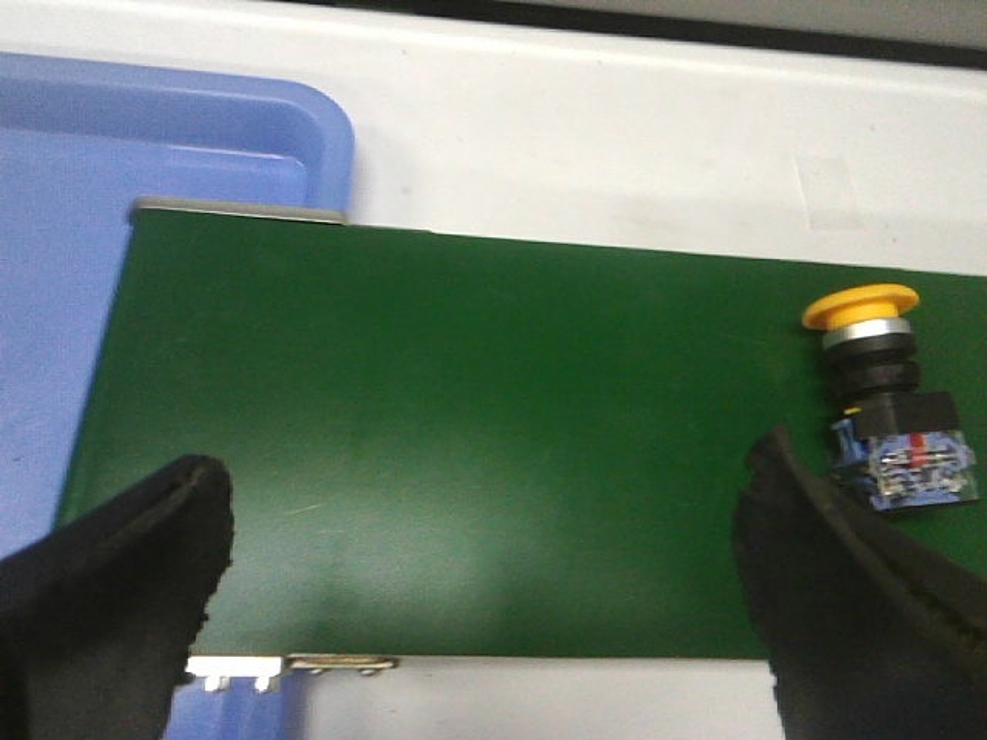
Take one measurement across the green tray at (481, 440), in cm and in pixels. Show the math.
Physical span ≈ 14.9 cm
Edges: (508, 653), (544, 243)
Span in the image = √((544 − 508)² + (653 − 243)²) = 412 px
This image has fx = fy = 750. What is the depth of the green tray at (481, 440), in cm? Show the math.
Depth = focal length × physical span ÷ span in the image = 750 × 14.9 ÷ 412 = 27.1 cm
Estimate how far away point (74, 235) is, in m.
0.34
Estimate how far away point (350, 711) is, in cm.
28.2
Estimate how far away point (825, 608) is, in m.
0.09
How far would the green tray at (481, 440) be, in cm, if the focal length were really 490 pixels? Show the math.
Depth = focal length × physical span ÷ span in the image = 490 × 14.9 ÷ 412 = 17.7 cm
